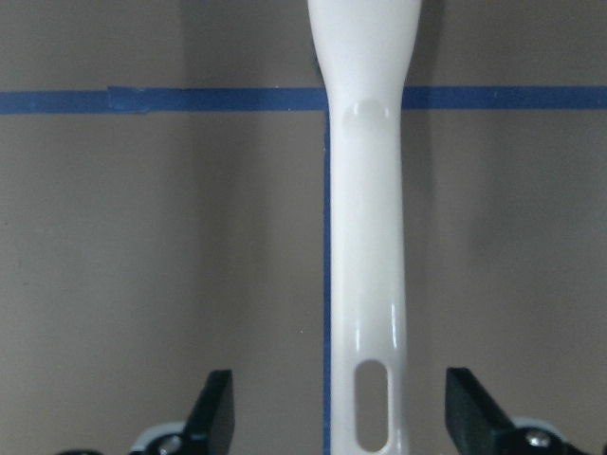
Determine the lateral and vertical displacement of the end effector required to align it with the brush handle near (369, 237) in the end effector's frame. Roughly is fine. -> 1 centimetre to the right; 6 centimetres up
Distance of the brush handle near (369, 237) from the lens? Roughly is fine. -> 16 centimetres
